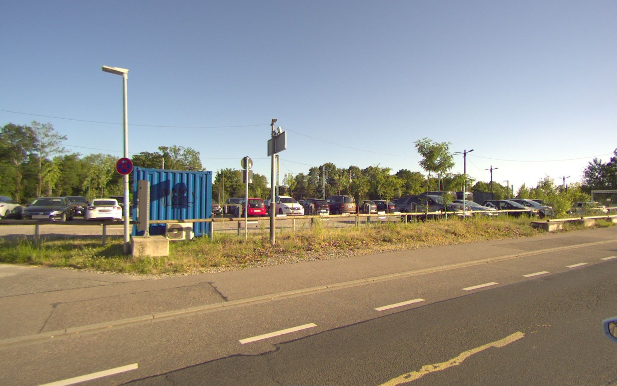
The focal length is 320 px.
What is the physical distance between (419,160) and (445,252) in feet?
25.3

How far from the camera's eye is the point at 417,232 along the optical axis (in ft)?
39.6

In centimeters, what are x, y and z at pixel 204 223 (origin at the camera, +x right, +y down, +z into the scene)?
(-371, 95, 1104)

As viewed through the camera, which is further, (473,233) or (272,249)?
(473,233)

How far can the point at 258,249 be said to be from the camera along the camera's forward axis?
29.4ft

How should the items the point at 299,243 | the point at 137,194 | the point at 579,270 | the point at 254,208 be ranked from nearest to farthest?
1. the point at 579,270
2. the point at 137,194
3. the point at 299,243
4. the point at 254,208

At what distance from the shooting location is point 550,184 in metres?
22.8

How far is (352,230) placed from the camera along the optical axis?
452 inches

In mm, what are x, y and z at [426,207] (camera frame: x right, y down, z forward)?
(7081, 726, 19302)

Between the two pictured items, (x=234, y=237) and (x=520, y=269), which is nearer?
(x=520, y=269)

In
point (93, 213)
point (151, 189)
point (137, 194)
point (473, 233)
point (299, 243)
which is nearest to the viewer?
point (137, 194)

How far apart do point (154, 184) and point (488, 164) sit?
63.6m

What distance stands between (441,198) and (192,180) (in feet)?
39.8

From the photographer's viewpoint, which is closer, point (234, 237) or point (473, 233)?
point (234, 237)

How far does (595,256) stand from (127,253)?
12.4m

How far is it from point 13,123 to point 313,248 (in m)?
104

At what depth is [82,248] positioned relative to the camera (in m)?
8.20

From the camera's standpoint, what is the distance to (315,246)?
371 inches

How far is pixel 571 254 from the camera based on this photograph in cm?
923

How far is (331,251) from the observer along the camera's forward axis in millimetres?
9059

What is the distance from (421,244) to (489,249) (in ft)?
6.62

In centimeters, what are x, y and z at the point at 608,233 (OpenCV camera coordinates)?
(1416, 174, 1507)

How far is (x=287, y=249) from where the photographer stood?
901cm
